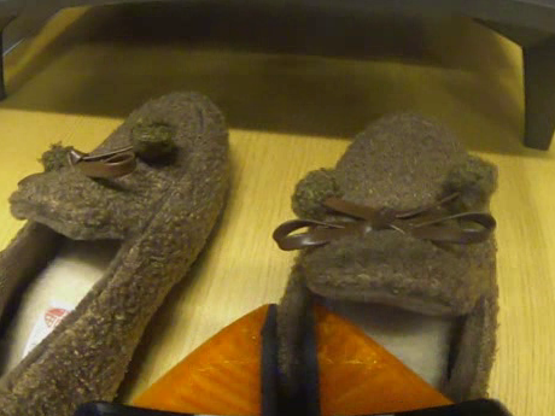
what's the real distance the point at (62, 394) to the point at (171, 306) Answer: 7.8cm
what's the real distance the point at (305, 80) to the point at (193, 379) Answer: 23.1cm
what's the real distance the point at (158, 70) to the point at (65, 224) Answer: 19.8cm
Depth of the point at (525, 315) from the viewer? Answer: 15.9cm
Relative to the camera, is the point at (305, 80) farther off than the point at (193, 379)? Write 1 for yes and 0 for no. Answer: 1
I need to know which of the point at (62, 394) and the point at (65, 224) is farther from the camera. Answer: the point at (65, 224)
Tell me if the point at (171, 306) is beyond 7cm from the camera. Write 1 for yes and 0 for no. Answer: 1
